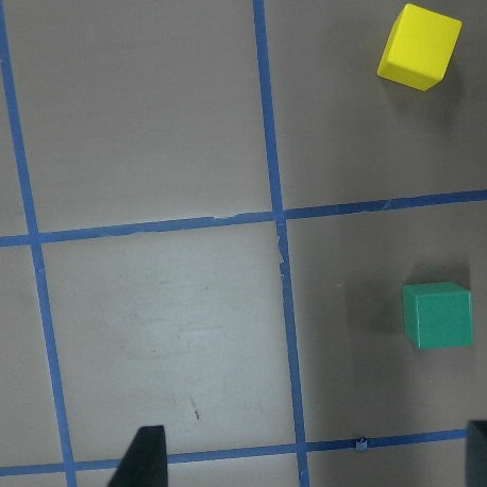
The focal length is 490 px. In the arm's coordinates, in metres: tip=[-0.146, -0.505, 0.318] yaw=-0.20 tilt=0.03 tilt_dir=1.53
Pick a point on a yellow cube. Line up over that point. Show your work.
Yellow cube: at (418, 47)
Spot straight below the gripper: (291, 288)
Error right in the picture ≈ 0.108 m
Error up in the picture ≈ 0.207 m
Picture right, in the arm's axes = (cos(yaw), sin(yaw)) = (cos(-0.20), sin(-0.20)) = (0.980, -0.199)
Picture up, in the arm's axes = (-sin(yaw), cos(yaw)) = (0.199, 0.980)
Move = error right × picture right + error up × picture up = 0.108 × (0.980, -0.199) + 0.207 × (0.199, 0.980) = (0.147, 0.181) m
New position = tip + move = (-0.146, -0.505) + (0.147, 0.181) = (0.001, -0.324) m
Length of the move = √(0.147² + 0.181²) = 0.233 m
Lined up to begin with (within 0.02 m)? 0.233 ≥ 0.02, so no
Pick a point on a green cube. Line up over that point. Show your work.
Green cube: at (438, 315)
Spot straight below the gripper: (291, 288)
Error right in the picture ≈ 0.128 m
Error up in the picture ≈ -0.019 m
Picture right, in the arm's axes = (cos(yaw), sin(yaw)) = (cos(-0.20), sin(-0.20)) = (0.980, -0.199)
Picture up, in the arm's axes = (-sin(yaw), cos(yaw)) = (0.199, 0.980)
Move = error right × picture right + error up × picture up = 0.128 × (0.980, -0.199) + (-0.019) × (0.199, 0.980) = (0.122, -0.044) m
New position = tip + move = (-0.146, -0.505) + (0.122, -0.044) = (-0.024, -0.549) m
Length of the move = √(0.122² + (-0.044)²) = 0.130 m
Lined up to begin with (within 0.02 m)? 0.130 ≥ 0.02, so no
